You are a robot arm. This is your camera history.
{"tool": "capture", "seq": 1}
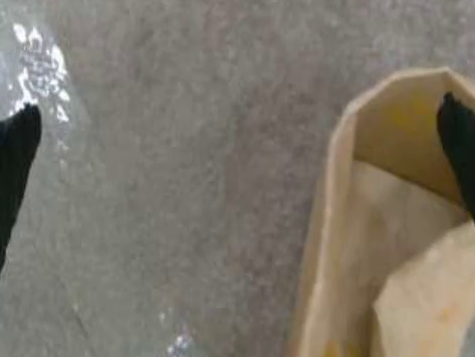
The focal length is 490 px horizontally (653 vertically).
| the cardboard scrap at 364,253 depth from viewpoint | 26.0 cm |
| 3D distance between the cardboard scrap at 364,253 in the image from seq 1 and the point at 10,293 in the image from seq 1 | 17.6 cm |
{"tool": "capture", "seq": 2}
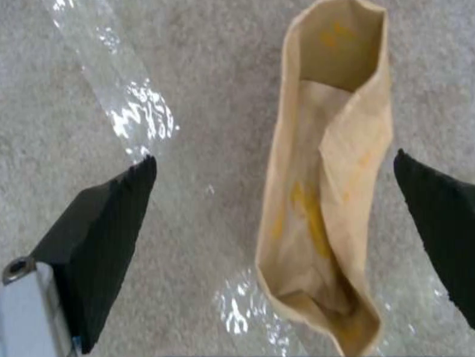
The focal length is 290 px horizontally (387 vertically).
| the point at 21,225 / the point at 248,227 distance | 16.5 cm |
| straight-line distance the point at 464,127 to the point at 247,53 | 21.4 cm |
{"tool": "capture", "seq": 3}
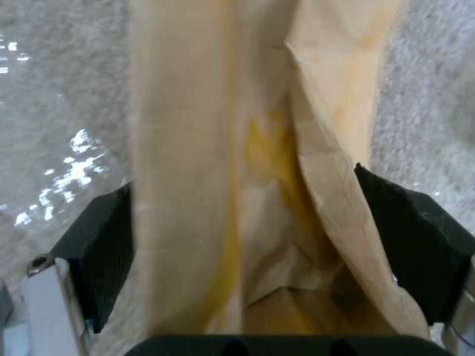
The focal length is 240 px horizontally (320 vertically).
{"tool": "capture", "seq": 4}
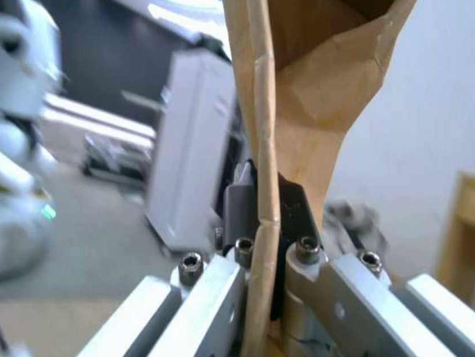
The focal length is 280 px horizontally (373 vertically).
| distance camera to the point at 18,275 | 121.0 cm |
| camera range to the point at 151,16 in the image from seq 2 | 24.6 cm |
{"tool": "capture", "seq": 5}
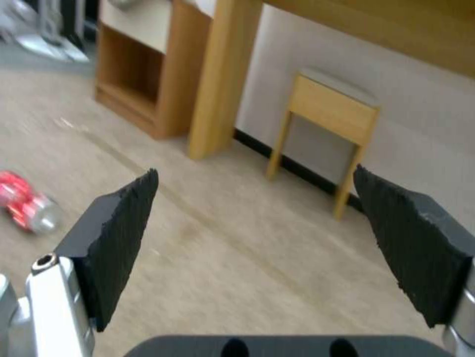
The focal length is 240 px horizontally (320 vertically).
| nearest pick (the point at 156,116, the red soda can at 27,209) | the red soda can at 27,209 |
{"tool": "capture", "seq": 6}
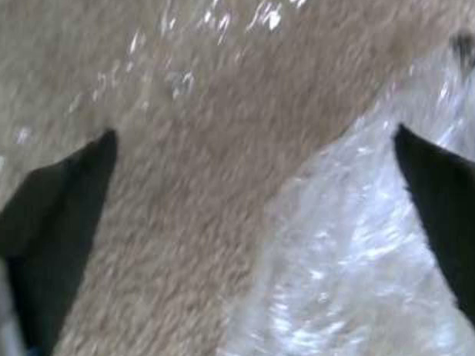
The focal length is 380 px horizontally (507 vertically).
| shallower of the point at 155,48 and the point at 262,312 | the point at 155,48 |
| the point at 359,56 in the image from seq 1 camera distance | 27.7 cm |
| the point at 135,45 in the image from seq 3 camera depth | 12.2 cm |
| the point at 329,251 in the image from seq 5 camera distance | 84.3 cm |
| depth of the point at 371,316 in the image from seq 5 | 65.7 cm |
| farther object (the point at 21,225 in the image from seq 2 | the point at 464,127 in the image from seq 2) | the point at 464,127 in the image from seq 2 |
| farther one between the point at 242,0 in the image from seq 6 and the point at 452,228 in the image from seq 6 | the point at 242,0 in the image from seq 6 |
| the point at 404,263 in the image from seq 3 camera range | 9.3 cm |
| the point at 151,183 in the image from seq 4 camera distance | 218.7 cm |
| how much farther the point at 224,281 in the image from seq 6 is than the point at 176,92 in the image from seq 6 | 2.2 cm |
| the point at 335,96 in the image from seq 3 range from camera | 14.5 cm |
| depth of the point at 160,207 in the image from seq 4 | 202.1 cm |
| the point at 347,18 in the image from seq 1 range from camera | 27.7 cm |
